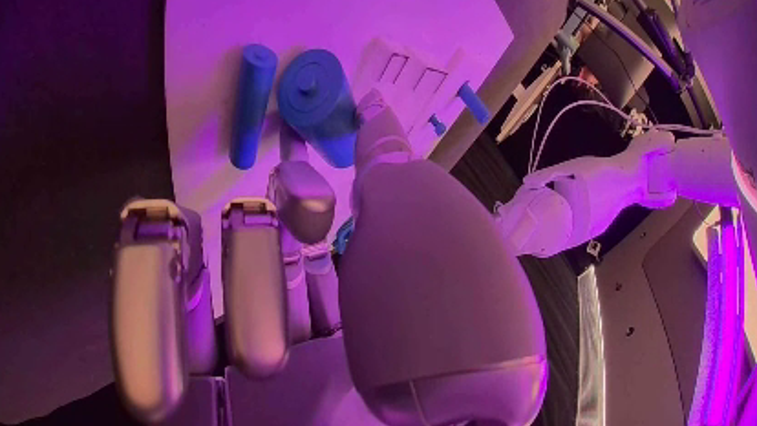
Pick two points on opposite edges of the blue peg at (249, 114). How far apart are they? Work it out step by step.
Physical size ≈ 5.0 cm
Edge pixels: (241, 169), (261, 46)
Size in pixels = sqrt((261 - 241)^2 + (169 - 46)^2) = 125 px
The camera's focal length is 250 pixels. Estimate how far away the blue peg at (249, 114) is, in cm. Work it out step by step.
Depth = focal length * physical size / size in pixels = 250 * 5.0 / 125 = 10.0 cm
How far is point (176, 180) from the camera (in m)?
0.110
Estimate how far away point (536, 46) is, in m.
0.426
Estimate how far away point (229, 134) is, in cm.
11.6
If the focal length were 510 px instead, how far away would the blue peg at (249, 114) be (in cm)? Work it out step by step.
Depth = focal length * physical size / size in pixels = 510 * 5.0 / 125 = 20.4 cm
